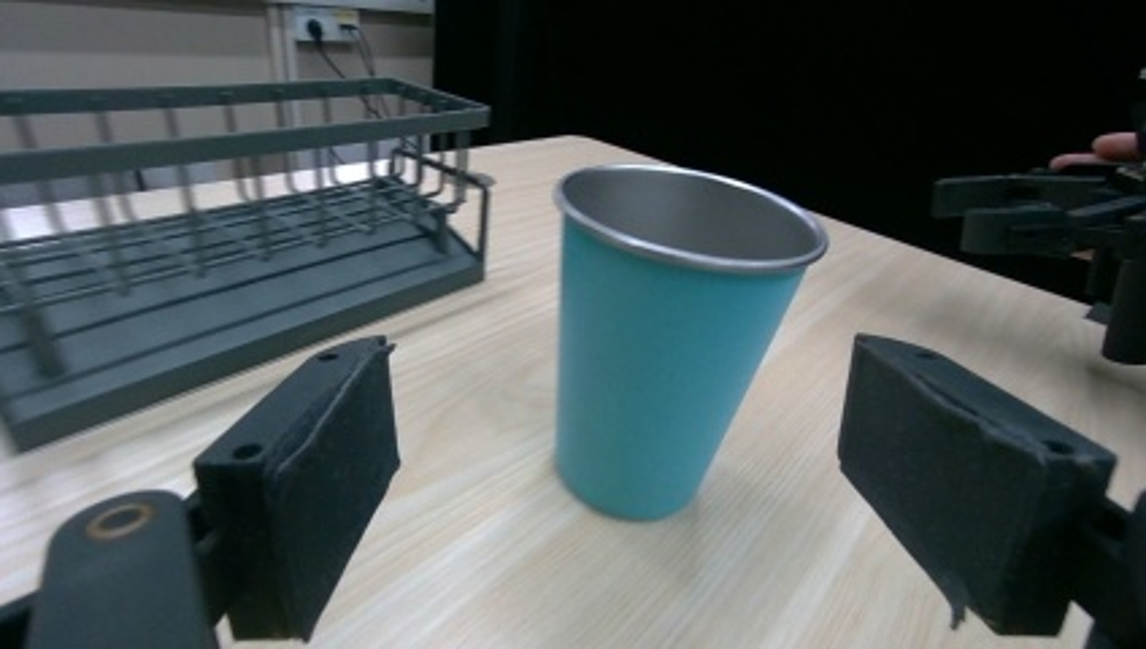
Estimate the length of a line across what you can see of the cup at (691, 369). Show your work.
True span ≈ 12.0 cm
Endpoints: (691, 171), (691, 496)
Span in pixels = 496 - 171 = 325 px
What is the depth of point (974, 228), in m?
0.322
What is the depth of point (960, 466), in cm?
7.3
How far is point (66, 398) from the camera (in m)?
0.213
